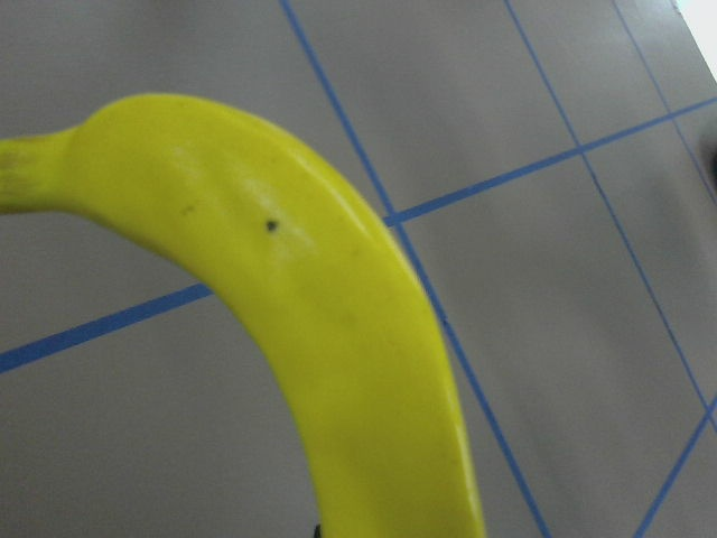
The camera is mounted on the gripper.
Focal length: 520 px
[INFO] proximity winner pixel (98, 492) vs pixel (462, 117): Pixel (98, 492)
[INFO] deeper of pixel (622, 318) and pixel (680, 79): Pixel (680, 79)
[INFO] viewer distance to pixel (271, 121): 41 cm
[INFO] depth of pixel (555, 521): 44 cm
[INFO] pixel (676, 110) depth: 80 cm
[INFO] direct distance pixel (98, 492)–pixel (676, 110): 90 cm
